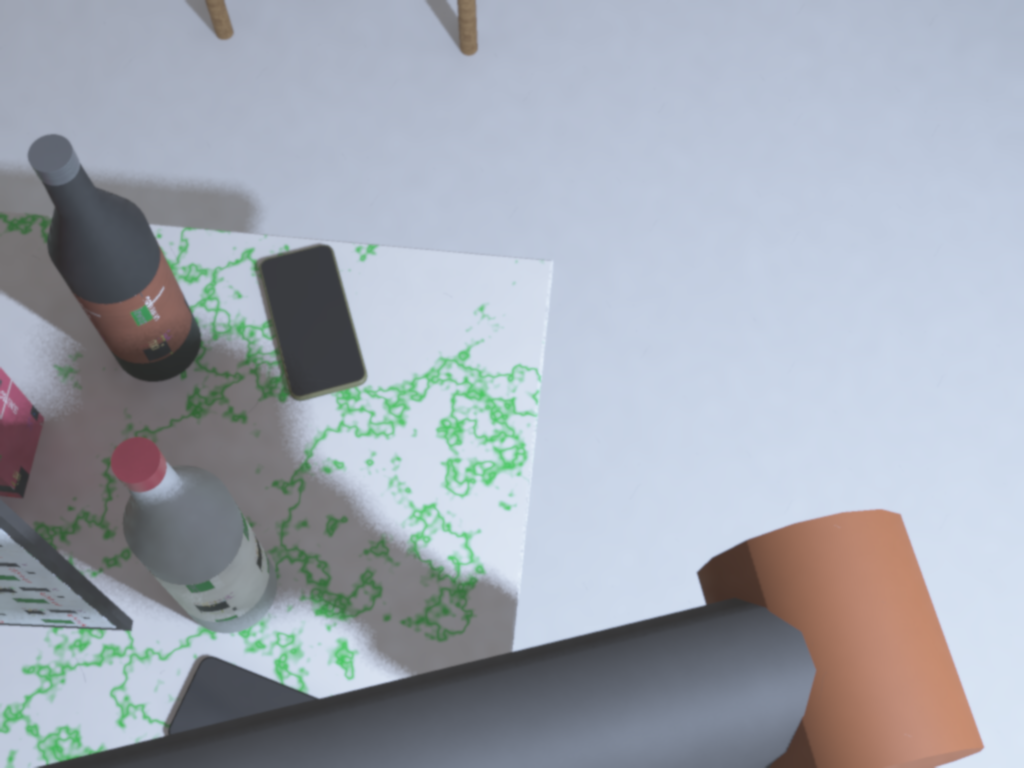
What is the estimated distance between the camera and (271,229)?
77.56 inches

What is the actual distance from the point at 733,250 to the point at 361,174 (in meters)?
0.556

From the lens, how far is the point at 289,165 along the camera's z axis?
6.604 ft

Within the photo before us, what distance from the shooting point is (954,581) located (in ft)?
5.786

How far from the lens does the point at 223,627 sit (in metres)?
1.069

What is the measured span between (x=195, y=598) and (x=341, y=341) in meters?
0.286

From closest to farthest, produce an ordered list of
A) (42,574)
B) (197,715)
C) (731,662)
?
(731,662) → (42,574) → (197,715)

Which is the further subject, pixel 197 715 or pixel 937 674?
pixel 197 715

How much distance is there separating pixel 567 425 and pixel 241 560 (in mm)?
918

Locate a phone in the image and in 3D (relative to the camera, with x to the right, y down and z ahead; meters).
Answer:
[312,322], at (-0.174, -0.054, 1.188)

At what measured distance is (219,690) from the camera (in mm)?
1062

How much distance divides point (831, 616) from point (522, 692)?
140 mm

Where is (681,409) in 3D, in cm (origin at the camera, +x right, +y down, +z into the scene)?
(23.2, 3.5, 185.9)

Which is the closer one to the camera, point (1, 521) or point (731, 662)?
point (731, 662)

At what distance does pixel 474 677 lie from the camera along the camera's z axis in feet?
1.821

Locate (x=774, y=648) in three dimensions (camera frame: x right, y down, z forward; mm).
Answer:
(112, 113, 580)

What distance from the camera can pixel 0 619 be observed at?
993mm

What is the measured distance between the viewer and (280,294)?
1.198 m
